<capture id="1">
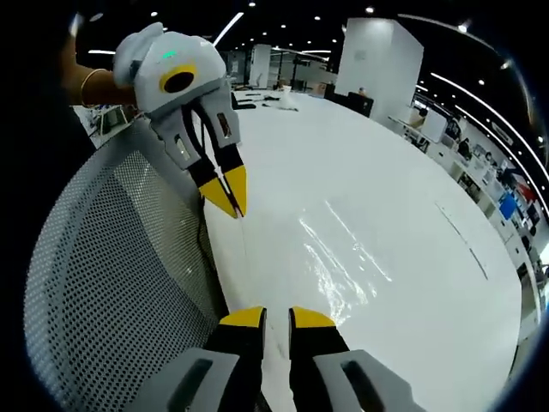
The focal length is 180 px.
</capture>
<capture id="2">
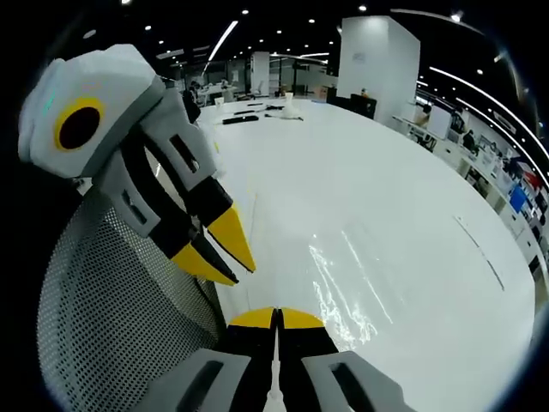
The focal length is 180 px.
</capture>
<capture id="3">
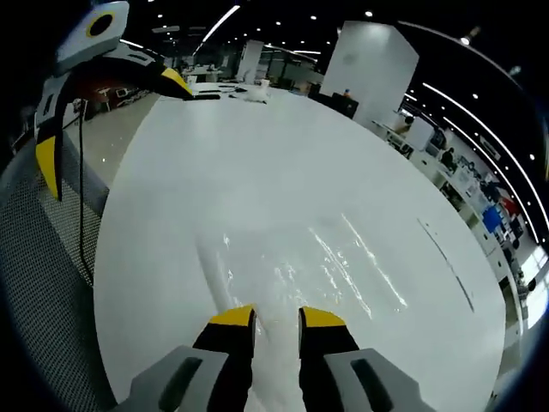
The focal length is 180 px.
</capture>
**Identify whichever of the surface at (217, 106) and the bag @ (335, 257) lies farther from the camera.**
The surface at (217, 106).

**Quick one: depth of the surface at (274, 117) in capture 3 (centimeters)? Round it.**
54 centimeters.

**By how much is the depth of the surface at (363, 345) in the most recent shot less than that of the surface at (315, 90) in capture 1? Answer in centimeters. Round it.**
464 centimeters.

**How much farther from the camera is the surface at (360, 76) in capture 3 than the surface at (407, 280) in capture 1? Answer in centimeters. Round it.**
150 centimeters.

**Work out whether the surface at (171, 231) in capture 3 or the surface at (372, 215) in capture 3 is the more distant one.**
The surface at (372, 215) in capture 3.

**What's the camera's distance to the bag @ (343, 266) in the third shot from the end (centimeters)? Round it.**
22 centimeters.

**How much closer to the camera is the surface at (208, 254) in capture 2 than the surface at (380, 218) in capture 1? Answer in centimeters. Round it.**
18 centimeters.

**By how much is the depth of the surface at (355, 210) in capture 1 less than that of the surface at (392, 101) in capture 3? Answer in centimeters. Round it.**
165 centimeters.

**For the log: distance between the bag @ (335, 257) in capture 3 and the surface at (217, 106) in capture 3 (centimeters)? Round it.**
62 centimeters.

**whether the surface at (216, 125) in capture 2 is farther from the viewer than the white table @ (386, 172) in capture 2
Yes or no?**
Yes.

